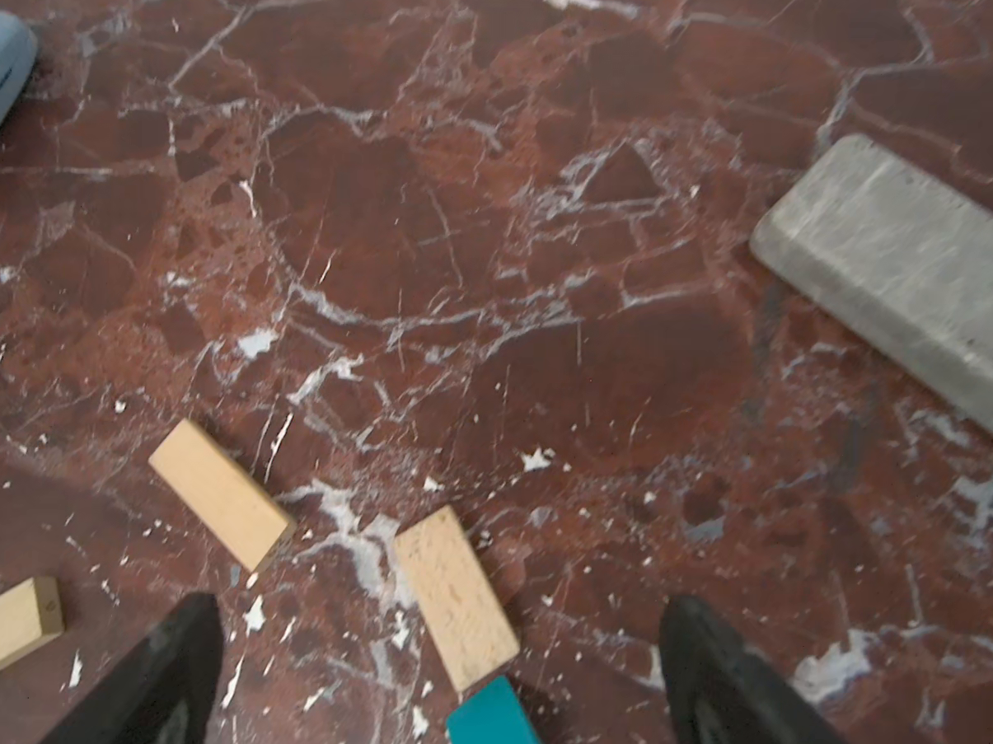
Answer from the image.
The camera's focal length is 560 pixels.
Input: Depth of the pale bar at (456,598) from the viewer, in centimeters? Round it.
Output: 23 cm.
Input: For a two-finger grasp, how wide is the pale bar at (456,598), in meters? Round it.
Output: 0.03 m.
